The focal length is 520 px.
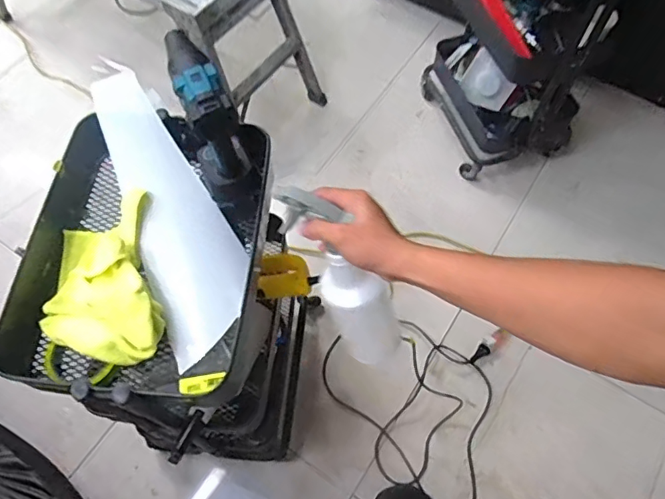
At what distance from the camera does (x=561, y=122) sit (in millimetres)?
1564

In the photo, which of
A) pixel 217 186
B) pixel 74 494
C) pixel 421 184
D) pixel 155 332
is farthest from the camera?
pixel 421 184

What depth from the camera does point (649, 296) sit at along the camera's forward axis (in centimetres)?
37.9

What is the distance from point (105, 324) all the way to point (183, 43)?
15.09 inches

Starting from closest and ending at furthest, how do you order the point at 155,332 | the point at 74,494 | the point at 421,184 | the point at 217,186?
the point at 155,332 < the point at 217,186 < the point at 74,494 < the point at 421,184

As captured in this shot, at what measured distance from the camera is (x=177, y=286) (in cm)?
76.1

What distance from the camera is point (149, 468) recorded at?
4.268 feet

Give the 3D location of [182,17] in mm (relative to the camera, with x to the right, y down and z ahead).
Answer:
(-393, -606, 1364)

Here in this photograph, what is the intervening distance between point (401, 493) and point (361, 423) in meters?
0.185

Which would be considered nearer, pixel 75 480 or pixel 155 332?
pixel 155 332

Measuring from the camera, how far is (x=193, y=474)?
1.318m

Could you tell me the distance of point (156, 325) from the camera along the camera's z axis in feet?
2.296

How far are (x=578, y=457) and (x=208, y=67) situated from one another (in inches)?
48.01

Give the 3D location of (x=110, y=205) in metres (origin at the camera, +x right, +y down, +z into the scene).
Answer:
(-0.367, -0.072, 0.861)

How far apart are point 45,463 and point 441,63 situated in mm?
1568

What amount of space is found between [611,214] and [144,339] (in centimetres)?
153.5

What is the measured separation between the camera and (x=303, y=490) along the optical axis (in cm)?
123.2

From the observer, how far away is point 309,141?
1825 mm

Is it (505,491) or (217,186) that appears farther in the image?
(505,491)

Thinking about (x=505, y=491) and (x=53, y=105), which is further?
(x=53, y=105)

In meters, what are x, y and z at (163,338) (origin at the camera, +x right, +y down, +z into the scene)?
(-0.238, 0.126, 0.736)

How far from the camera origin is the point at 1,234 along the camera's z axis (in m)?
1.682

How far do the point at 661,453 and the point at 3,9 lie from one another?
270.0 centimetres
